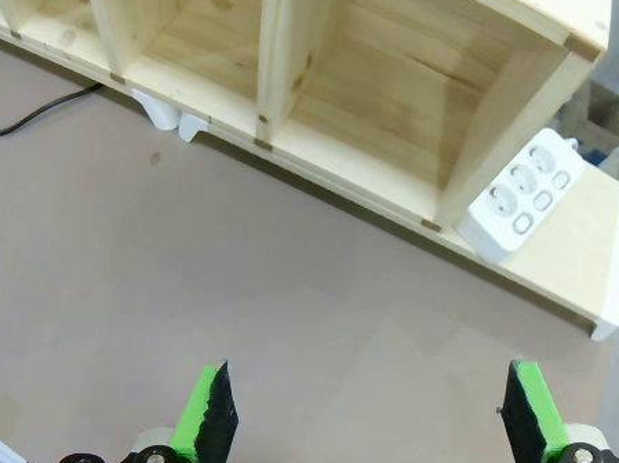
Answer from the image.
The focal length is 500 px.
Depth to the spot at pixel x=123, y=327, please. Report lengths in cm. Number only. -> 47.6
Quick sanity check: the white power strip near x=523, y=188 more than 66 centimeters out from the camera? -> Nope
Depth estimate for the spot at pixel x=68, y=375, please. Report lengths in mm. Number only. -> 449
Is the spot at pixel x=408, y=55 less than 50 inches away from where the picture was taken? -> Yep
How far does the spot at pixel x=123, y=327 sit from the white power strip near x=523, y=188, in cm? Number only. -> 44.2
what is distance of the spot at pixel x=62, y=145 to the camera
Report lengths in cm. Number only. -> 54.5
